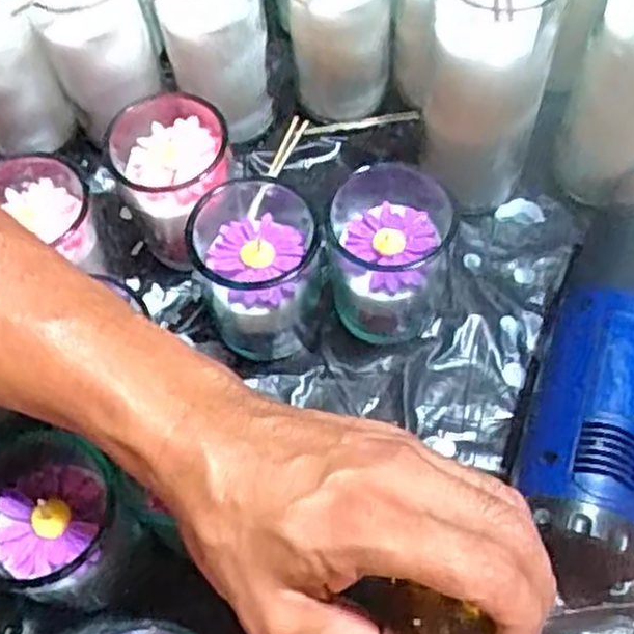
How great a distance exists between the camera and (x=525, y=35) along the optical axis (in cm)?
42.3

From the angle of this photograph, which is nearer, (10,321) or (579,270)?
(10,321)

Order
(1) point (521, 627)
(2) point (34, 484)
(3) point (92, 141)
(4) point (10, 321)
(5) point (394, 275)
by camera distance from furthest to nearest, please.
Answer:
(3) point (92, 141), (5) point (394, 275), (2) point (34, 484), (4) point (10, 321), (1) point (521, 627)

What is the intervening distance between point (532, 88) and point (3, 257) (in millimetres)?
308

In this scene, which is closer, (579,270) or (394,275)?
(394,275)

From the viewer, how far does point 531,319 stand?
0.51 metres

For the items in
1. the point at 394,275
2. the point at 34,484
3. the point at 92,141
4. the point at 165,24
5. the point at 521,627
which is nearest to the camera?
the point at 521,627

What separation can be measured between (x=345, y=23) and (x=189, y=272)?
18.8 cm

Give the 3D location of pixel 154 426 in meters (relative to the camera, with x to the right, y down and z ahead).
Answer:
(-0.059, 0.040, 0.296)

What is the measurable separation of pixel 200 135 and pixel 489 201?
199 millimetres

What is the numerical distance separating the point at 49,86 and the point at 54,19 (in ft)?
0.22

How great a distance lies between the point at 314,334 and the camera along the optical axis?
51.1 cm

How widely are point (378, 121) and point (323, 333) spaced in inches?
6.58

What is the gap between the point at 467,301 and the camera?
0.52 m

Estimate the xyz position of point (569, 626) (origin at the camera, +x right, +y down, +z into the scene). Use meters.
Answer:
(0.131, 0.161, 0.416)

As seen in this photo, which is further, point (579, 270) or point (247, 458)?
point (579, 270)

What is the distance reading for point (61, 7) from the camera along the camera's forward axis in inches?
19.35

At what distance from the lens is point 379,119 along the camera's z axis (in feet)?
1.90

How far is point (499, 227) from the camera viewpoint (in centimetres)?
54.8

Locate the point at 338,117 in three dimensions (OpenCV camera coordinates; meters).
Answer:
(0.015, -0.141, 0.575)

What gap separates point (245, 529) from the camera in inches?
10.92

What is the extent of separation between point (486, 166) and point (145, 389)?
0.32 m

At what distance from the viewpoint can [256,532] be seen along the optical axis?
0.904ft
